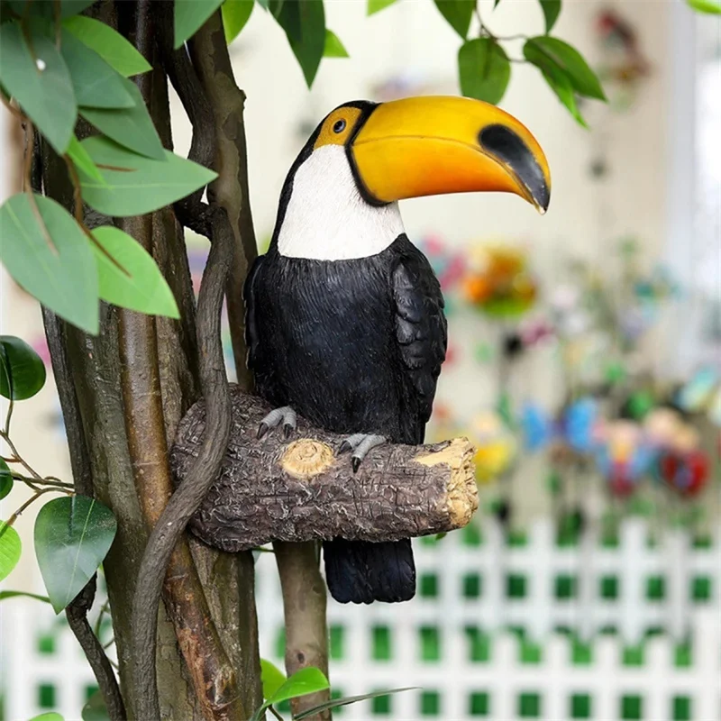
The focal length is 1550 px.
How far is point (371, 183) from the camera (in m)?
1.042
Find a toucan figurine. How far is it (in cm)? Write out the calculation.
Position in the image: (371, 288)
Edges: (328, 588), (411, 97)
Size in the image = √((411 - 328)² + (588 - 97)²) = 498 px
Real size ≈ 34.0 cm
Distance from the camera = focal length × real size / size in the image = 1550 × 34.0 / 498 = 105.8 cm
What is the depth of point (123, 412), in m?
0.953
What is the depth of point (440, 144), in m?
0.981
